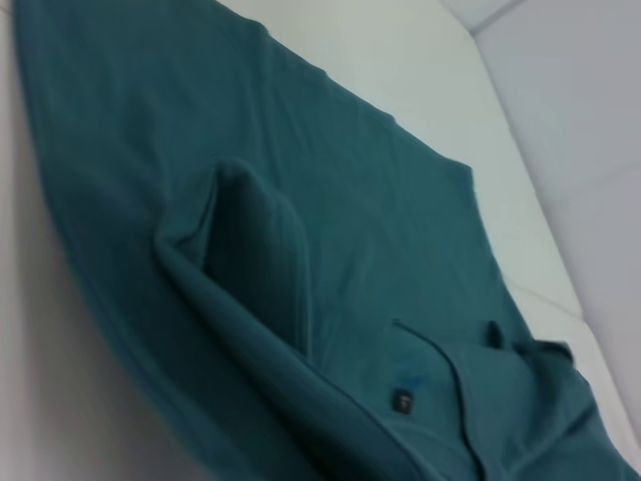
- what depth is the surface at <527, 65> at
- 105 cm from the camera.
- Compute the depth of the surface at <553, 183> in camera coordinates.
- That's 97 cm.
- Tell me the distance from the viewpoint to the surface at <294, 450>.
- Its depth is about 29 cm.
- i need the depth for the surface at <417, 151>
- Maybe 63 cm.
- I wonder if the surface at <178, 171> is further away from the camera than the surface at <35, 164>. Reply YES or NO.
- YES
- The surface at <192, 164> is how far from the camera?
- Roughly 34 cm.
